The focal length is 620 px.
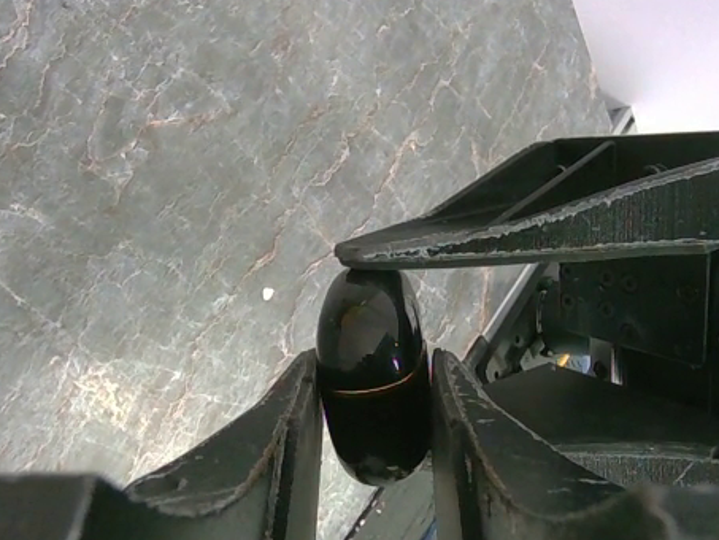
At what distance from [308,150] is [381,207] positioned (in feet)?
0.22

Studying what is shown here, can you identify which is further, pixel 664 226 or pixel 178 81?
pixel 178 81

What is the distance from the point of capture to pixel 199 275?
12.23 inches

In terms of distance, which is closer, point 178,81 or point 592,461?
point 592,461

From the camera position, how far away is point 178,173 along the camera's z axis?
0.30 m

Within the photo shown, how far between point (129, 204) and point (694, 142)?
0.23 meters

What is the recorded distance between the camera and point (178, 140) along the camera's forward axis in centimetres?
30.5

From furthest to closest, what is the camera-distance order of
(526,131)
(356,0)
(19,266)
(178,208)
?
(526,131) → (356,0) → (178,208) → (19,266)

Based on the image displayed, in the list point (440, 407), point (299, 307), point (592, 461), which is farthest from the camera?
point (299, 307)

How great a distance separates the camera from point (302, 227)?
0.36m

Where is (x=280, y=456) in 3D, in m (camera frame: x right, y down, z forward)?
(-0.011, 0.026, 0.087)

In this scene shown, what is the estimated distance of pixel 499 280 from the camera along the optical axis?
0.50 m

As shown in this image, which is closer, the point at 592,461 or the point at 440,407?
the point at 440,407

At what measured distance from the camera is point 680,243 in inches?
4.97

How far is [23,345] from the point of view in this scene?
0.834ft

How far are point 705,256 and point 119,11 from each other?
0.863 ft

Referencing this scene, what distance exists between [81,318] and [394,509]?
9.22 inches

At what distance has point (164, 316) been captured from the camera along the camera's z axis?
29.7cm

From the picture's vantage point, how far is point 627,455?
0.14m

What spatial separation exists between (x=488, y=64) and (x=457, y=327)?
21.3 centimetres

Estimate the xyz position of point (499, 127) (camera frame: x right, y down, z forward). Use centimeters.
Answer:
(11.4, -11.6, 50.5)

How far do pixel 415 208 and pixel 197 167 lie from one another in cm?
16.5

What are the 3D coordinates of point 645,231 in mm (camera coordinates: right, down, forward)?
(60, -8, 128)
